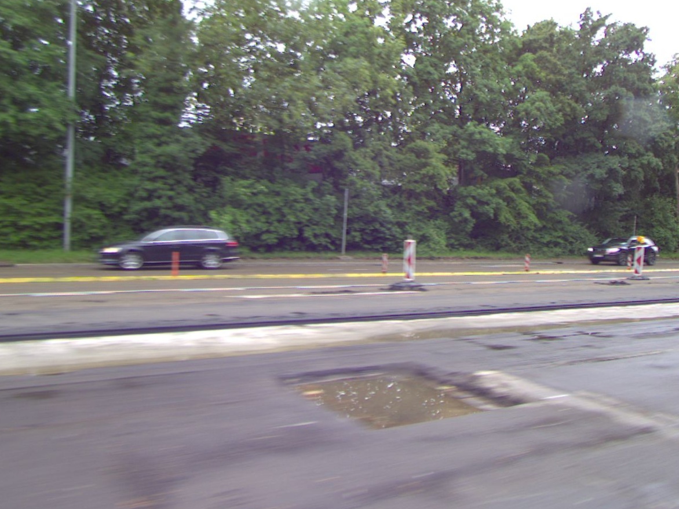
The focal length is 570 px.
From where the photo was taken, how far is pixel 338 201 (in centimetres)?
2824

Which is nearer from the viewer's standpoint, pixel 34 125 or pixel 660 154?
pixel 34 125

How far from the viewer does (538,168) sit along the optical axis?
115ft

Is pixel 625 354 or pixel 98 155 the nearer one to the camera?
pixel 625 354

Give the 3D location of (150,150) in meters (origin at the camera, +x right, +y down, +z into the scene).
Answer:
(-7.11, -3.76, 21.50)

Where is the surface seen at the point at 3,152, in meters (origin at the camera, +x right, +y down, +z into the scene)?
(-15.56, -4.58, 26.60)

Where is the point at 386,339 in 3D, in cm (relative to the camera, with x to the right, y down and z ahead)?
(68, 119, 834)

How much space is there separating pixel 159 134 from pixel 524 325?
17.0 m

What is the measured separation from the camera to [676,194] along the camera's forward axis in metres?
47.8

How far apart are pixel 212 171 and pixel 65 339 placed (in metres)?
19.2

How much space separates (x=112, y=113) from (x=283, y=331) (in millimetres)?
20931

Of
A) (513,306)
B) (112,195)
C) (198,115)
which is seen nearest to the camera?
(513,306)

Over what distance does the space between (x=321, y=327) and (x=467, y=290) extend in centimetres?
609

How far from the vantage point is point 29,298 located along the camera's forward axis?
10.6 meters

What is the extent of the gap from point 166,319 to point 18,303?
301 centimetres

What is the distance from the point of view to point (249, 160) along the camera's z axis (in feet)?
91.6

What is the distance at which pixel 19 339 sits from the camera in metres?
7.42

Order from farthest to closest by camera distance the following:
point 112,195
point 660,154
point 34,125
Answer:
point 660,154, point 112,195, point 34,125

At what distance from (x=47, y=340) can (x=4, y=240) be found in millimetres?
16181

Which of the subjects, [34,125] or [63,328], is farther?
[34,125]

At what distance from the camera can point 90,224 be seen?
21.9 meters

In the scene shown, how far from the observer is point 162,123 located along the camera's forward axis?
22.4 metres

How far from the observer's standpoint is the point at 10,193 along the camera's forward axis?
70.4 ft
